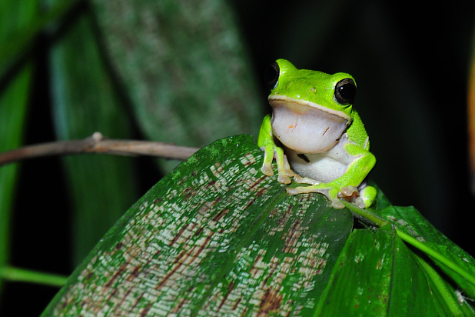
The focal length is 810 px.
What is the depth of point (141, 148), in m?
0.105
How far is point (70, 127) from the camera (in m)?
0.142
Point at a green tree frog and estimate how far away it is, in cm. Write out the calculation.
Location: (317, 135)
Endpoints: (278, 59), (358, 205)
Span in pixels = √((358 − 278)² + (205 − 59)²) = 166 px
True span ≈ 2.6 cm
Distance = focal length × true span / span in pixels = 810 × 2.6 / 166 = 12.7 cm
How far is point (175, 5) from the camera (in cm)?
13.4
